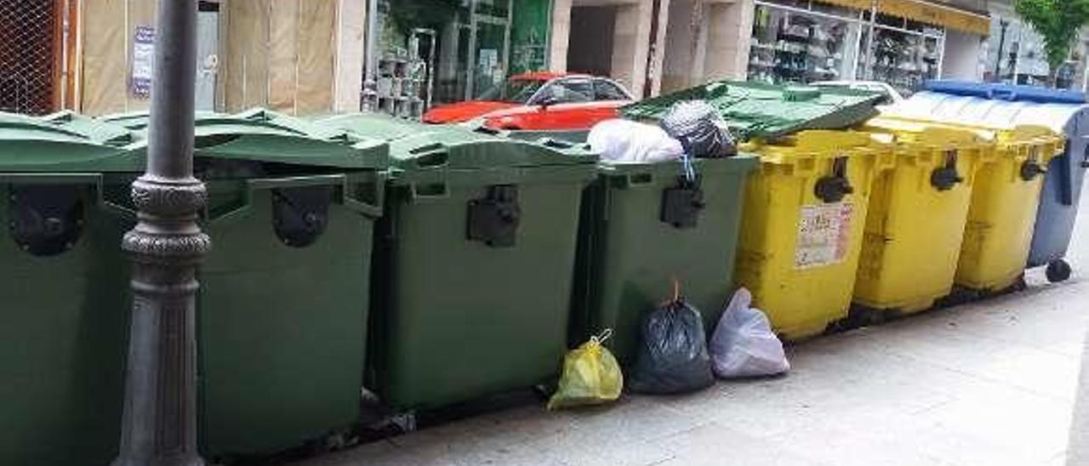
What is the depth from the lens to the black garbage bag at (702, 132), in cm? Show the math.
Edge pixels: (659, 125), (728, 125)
Real size across the view ≈ 34.4 cm
Size in pixels = 728 - 659 = 69 px
Focal length ≈ 1160 px
Distance from the camera = focal length * real size / size in pixels = 1160 * 34.4 / 69 = 578.3 cm
